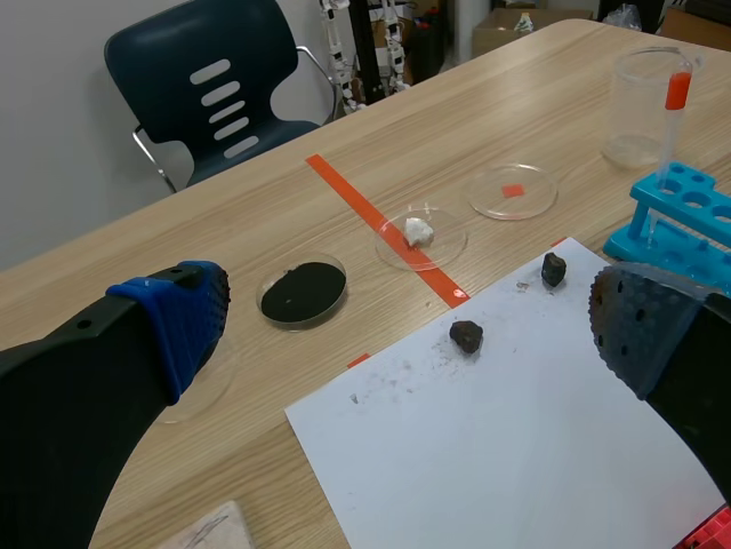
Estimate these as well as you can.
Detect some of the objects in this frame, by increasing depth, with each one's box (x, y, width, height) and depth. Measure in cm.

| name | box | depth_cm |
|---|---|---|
| test tube | [648, 59, 44, 188] | 28.5 |
| red plastic object | [666, 72, 25, 38] | 28.9 |
| blue test tube rack | [603, 162, 128, 134] | 31.0 |
| white paper sheet | [287, 240, 435, 309] | 31.2 |
| dark rock | [450, 320, 33, 35] | 34.8 |
| dark rock | [541, 253, 26, 34] | 37.4 |
| clear petri dish | [156, 334, 82, 90] | 38.2 |
| clear plastic beaker | [602, 47, 100, 121] | 42.1 |
| petri dish with black powder | [257, 254, 90, 77] | 42.9 |
| white rock | [404, 217, 30, 30] | 44.3 |
| clear petri dish | [376, 205, 91, 66] | 44.5 |
| clear petri dish | [465, 164, 94, 56] | 48.0 |
| red plastic object | [501, 184, 24, 15] | 48.0 |
| cardboard box | [660, 8, 71, 43] | 82.2 |
| dark blue chair | [105, 0, 232, 192] | 113.2 |
| cardboard box | [370, 6, 43, 77] | 181.4 |

